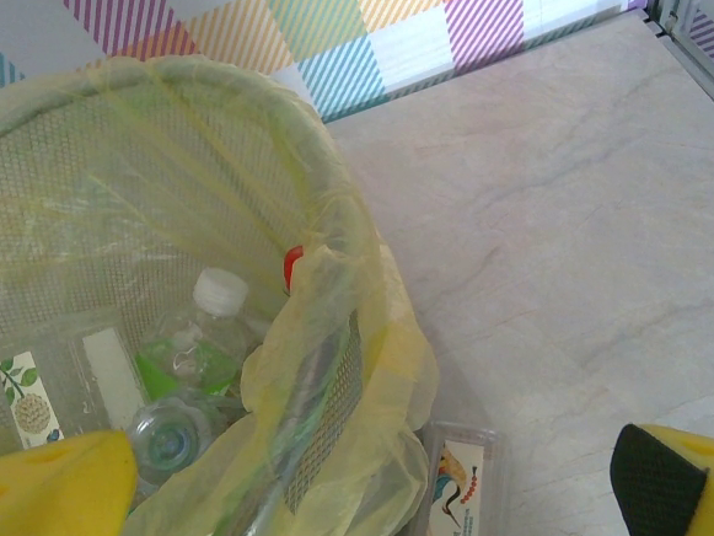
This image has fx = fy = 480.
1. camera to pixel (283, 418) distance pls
12.5 centimetres.
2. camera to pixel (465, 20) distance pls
54.2 centimetres.
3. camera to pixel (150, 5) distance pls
47.2 centimetres.
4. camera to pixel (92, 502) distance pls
8.1 centimetres.
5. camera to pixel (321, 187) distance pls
15.8 centimetres.
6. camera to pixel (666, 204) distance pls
41.5 centimetres.
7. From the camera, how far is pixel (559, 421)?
35.5 centimetres.
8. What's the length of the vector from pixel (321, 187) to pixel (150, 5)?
43.3 centimetres.
